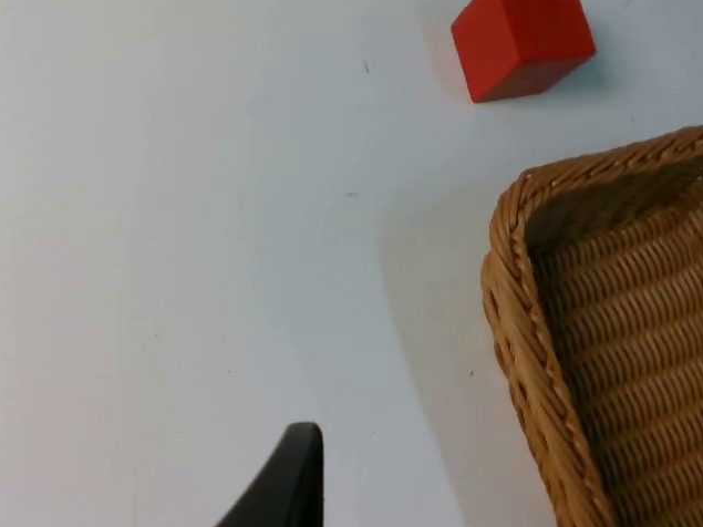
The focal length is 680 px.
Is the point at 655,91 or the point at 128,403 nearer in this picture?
the point at 128,403

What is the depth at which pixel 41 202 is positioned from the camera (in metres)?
0.310

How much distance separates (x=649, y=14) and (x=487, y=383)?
27.2cm

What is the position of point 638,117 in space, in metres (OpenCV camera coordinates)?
(0.178, -0.091, 0.427)

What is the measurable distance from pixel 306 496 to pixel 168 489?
0.234m

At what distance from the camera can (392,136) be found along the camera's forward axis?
37.2 centimetres

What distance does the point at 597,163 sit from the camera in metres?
0.316

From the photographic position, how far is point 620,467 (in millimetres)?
361

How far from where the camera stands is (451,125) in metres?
0.385

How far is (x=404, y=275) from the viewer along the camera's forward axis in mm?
357

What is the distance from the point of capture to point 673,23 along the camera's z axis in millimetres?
453

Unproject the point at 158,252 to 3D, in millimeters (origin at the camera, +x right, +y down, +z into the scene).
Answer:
(-90, -5, 321)

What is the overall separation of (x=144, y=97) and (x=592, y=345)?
0.266m

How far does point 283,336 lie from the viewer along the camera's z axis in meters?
0.330

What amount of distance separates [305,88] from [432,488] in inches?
8.52

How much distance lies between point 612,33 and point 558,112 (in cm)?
7.3

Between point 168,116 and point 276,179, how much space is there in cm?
6.0

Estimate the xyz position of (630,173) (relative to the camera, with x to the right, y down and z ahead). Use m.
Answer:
(0.132, -0.043, 0.324)

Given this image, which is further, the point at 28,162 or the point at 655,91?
the point at 655,91

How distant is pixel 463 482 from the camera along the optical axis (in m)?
0.342
